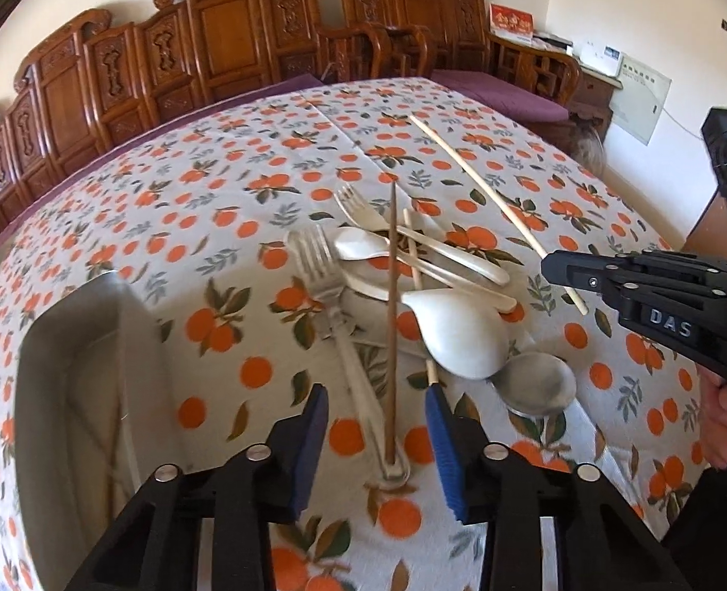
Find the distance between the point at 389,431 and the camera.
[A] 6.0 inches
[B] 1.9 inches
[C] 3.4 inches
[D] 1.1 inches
A
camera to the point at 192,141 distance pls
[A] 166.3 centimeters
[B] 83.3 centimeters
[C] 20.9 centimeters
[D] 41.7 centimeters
D
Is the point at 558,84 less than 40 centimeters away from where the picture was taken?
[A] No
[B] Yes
A
